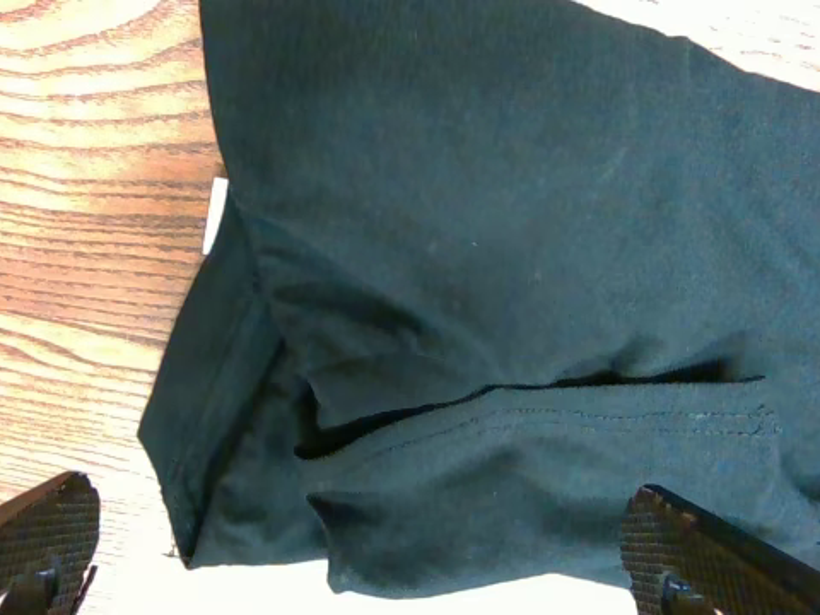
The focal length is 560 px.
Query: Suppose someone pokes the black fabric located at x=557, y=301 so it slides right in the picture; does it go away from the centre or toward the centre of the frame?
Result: away from the centre
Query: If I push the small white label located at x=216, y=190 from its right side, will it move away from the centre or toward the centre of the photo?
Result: away from the centre
